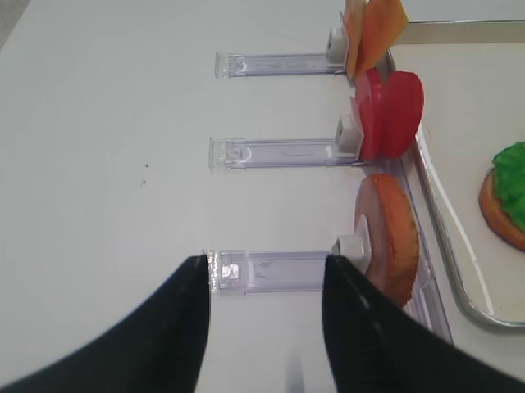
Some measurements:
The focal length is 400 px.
Relative to the gripper, how far over to the left or right is the red tomato slice @ [404, 98]? Give it in centimeters.
right by 11.8 centimetres
Along the tool's pointing axis, how far past the tip is the red tomato slice @ [404, 98]? Give it in centimeters.
about 23.4 centimetres
